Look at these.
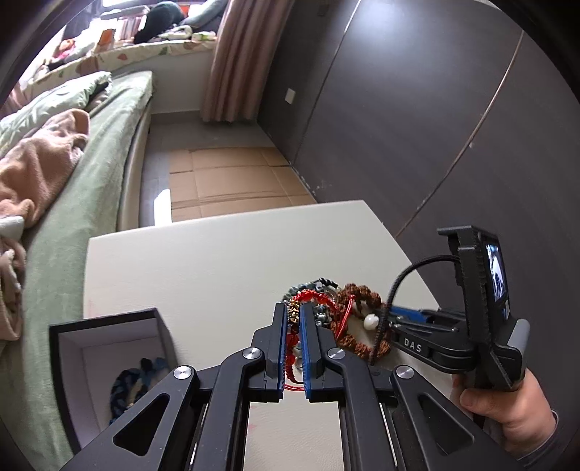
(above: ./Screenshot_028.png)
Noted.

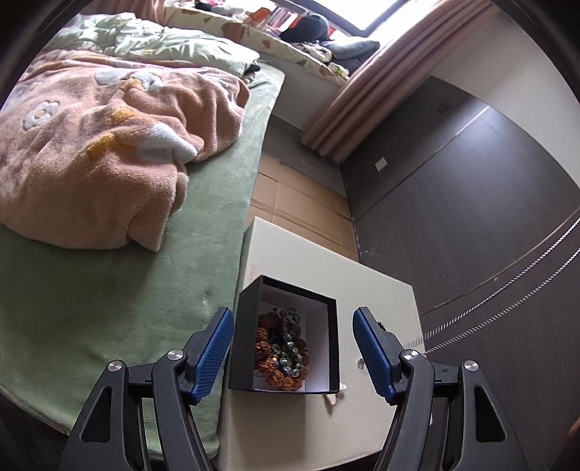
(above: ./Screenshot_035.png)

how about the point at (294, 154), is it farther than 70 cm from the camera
Yes
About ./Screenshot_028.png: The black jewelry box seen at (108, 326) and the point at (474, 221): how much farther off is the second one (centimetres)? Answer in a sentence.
The camera's distance to the point at (474, 221) is greater than its distance to the black jewelry box seen at (108, 326) by 34.1 cm.
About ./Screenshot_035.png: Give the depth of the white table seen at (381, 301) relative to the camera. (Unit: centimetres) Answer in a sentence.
As far as I can tell, the white table seen at (381, 301) is 41.7 cm from the camera.
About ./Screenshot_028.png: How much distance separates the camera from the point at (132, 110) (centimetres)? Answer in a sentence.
Looking through the camera, the point at (132, 110) is about 47.2 cm away.
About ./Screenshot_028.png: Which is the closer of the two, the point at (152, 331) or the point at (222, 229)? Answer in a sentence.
From the camera's viewpoint, the closer of the point at (152, 331) and the point at (222, 229) is the point at (152, 331).
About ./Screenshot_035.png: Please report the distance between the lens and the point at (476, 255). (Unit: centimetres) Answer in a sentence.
Along the camera's viewing axis, the point at (476, 255) is 63.7 cm out.
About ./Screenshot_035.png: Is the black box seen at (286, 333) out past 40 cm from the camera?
No
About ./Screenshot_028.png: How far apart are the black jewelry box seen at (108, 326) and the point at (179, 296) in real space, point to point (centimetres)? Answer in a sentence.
From the black jewelry box seen at (108, 326) to the point at (179, 296) it is 8.6 cm.
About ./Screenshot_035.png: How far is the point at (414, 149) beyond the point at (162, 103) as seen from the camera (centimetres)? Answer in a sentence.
The distance from the camera to the point at (414, 149) exceeds that to the point at (162, 103) by 84.0 cm.
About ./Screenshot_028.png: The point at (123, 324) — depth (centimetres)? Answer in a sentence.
The camera is separated from the point at (123, 324) by 12.1 cm.
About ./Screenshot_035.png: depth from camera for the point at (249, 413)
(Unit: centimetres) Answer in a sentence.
The point at (249, 413) appears at a camera distance of 18.9 cm.
